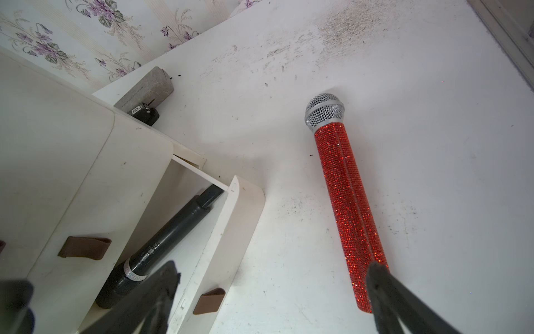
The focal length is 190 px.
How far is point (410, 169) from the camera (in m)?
0.223
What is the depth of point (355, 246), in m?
0.191
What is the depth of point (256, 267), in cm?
25.3
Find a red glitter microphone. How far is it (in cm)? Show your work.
Pixel: (346, 208)
Endpoints: (332, 207), (366, 197)
Size in the image = sqrt((366 - 332)^2 + (207 - 197)^2) = 35 px
Physical size: about 3.7 cm
Depth = focal length * physical size / size in the image = 190 * 3.7 / 35 = 20.1 cm
